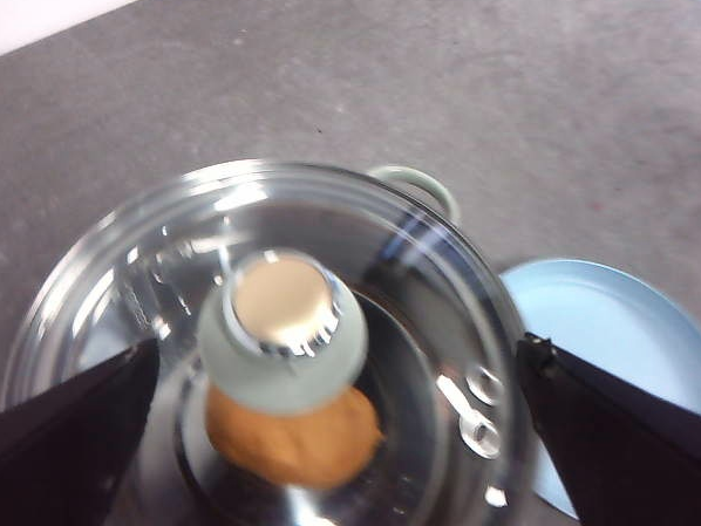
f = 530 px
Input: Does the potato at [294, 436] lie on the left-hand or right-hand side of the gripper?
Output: Left!
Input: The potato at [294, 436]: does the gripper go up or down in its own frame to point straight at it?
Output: Down.
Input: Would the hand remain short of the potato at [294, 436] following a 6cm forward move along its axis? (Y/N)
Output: Y.
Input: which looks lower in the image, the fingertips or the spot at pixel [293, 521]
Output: The spot at pixel [293, 521].
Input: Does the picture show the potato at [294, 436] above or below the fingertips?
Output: Below.
